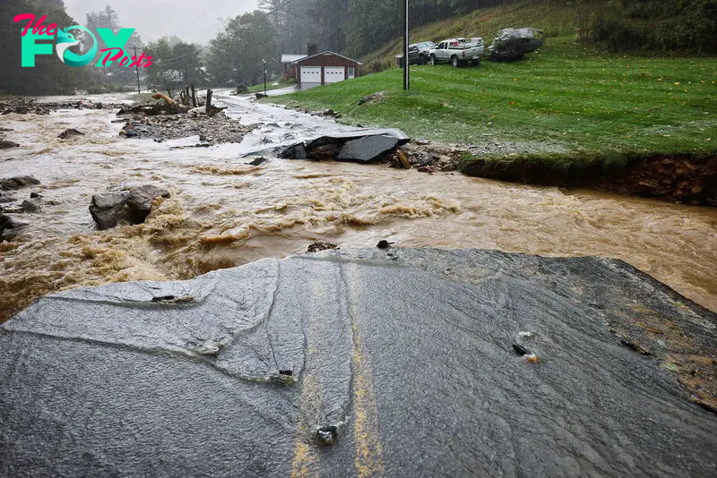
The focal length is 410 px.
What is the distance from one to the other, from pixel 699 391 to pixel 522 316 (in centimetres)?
120

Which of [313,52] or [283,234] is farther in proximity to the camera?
[313,52]

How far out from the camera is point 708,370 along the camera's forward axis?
9.16 feet

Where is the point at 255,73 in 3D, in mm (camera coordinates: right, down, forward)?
(-19338, -31161, 76750)

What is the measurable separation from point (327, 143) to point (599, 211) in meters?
6.97

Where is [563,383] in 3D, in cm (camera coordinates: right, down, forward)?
(131, 93, 261)

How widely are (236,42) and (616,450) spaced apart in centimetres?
8566

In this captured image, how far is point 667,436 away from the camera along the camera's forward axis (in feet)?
7.23

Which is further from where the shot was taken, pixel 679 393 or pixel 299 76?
pixel 299 76

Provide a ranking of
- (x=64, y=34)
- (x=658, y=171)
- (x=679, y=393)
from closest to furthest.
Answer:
(x=679, y=393) → (x=658, y=171) → (x=64, y=34)

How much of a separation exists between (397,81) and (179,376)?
843 inches

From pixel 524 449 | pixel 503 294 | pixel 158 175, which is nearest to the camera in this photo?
pixel 524 449

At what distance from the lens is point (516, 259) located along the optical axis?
15.6ft

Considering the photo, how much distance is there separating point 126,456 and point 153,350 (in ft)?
3.06

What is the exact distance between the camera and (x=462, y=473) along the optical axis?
195 centimetres

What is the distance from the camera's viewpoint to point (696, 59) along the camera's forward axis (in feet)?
61.6

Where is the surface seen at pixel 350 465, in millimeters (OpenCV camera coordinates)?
(-37, 1104, 1986)

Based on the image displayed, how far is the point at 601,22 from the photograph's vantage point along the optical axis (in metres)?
24.6

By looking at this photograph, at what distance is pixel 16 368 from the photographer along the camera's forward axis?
2.64 m

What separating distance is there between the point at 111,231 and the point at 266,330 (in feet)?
13.6

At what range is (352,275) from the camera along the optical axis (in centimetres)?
423

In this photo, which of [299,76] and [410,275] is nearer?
[410,275]

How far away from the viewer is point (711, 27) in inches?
763
